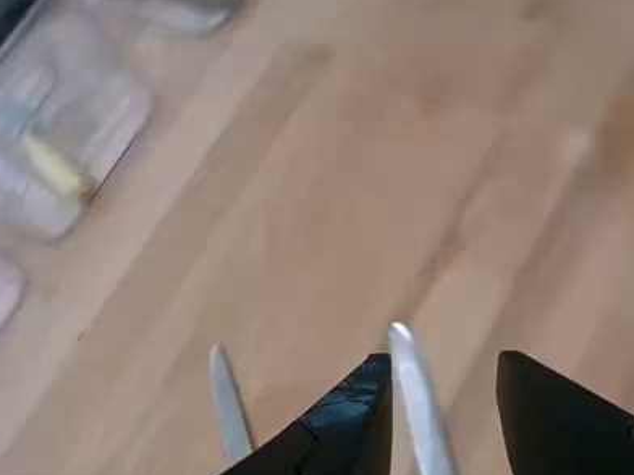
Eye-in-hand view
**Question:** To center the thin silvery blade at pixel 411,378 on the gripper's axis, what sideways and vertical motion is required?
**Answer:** left: 0.1 cm, then down: 8.2 cm

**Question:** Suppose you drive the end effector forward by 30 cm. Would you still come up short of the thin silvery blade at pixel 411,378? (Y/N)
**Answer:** N

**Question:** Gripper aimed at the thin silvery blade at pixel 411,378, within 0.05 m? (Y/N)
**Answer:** N

